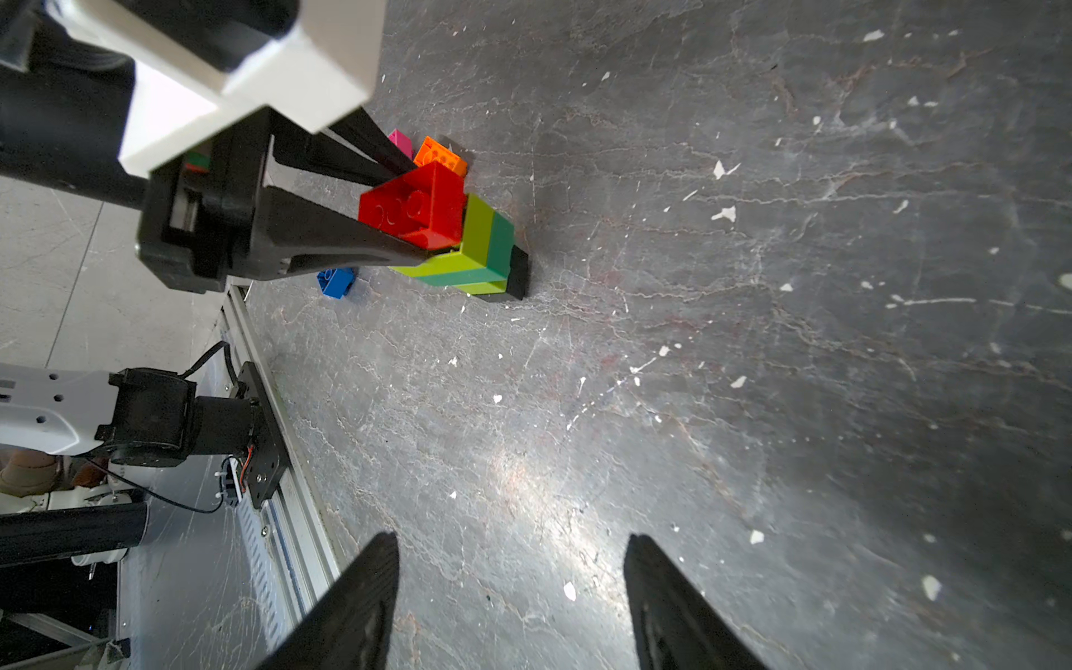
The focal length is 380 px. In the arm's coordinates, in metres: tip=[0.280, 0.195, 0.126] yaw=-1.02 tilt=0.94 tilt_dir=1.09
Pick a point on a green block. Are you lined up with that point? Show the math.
Green block: at (467, 259)
Spot straight below the gripper: (655, 508)
Error right in the picture ≈ -0.063 m
Error up in the picture ≈ 0.114 m
Picture right, in the arm's axes = (cos(yaw), sin(yaw)) = (cos(-1.02), sin(-1.02)) = (0.523, -0.852)
Picture up, in the arm's axes = (-sin(yaw), cos(yaw)) = (0.852, 0.523)
Move = error right * picture right + error up * picture up = -0.063 * (0.523, -0.852) + 0.114 * (0.852, 0.523) = (0.064, 0.113) m
Target = tip + move = (0.280, 0.195) + (0.064, 0.113) = (0.344, 0.308) m
Distance to move = sqrt(0.064^2 + 0.113^2) = 0.130 m
Lined up (within 0.02 m)? 0.130 >= 0.02, so no
